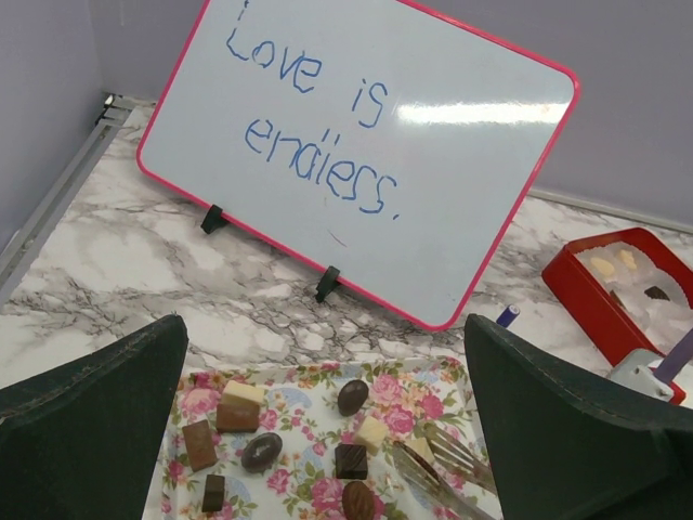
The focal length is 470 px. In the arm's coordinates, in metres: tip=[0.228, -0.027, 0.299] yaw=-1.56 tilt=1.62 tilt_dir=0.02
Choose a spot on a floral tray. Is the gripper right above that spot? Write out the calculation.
Floral tray: pixel (300, 428)
Going straight down, the gripper lands: below the image
Offset right in the image ≈ 0.036 m
Offset up in the image ≈ 0.093 m
Image right, in the arm's axes = (cos(yaw), sin(yaw)) = (cos(-1.56), sin(-1.56)) = (0.011, -1.000)
Image up, in the arm's axes = (-sin(yaw), cos(yaw)) = (1.000, 0.011)
Move = offset right × image right + offset up × image up = 0.036 × (0.011, -1.000) + 0.093 × (1.000, 0.011) = (0.093, -0.035) m
New position = tip + move = (0.228, -0.027) + (0.093, -0.035) = (0.321, -0.062) m
Distance to move = √(0.093² + (-0.035)²) = 0.099 m
Lined up (within 0.02 m)? 0.099 ≥ 0.02, so no
